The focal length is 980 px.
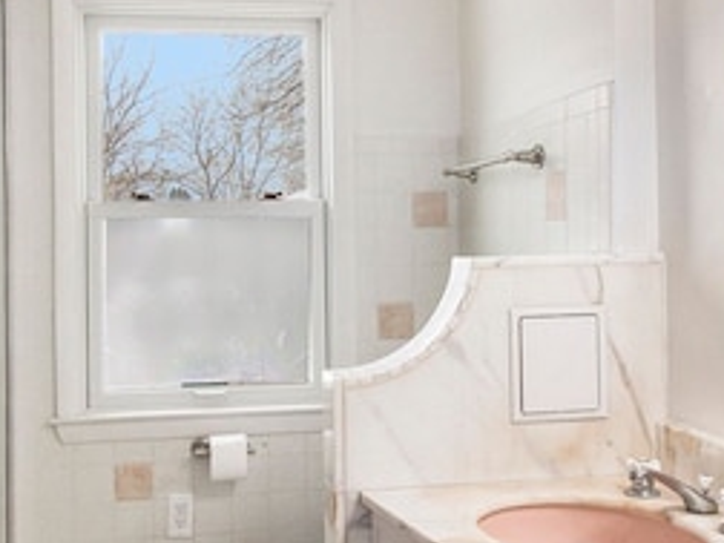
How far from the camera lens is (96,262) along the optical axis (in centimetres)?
286

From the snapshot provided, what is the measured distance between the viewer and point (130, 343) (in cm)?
291

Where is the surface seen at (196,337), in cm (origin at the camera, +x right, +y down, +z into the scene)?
(-51, 20, 296)

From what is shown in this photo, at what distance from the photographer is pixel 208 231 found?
2976 mm

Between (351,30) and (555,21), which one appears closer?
(555,21)

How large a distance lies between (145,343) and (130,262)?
0.25 meters

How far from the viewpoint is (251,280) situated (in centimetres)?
299

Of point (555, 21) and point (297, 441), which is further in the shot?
point (297, 441)

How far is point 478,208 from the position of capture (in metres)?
2.86

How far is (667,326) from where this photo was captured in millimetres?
1949

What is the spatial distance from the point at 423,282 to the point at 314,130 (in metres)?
0.59

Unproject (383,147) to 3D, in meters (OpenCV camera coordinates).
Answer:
(0.06, -0.37, 2.99)

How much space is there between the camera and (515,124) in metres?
2.55

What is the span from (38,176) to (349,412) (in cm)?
143

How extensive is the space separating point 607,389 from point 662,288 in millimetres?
228

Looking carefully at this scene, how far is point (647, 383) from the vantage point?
6.41 ft

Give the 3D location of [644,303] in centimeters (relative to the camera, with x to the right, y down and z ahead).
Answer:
(56, 6, 195)

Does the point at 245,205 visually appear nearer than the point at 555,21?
No

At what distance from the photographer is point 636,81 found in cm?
195

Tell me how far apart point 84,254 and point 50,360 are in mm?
323

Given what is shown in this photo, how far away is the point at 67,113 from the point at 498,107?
1.23 meters
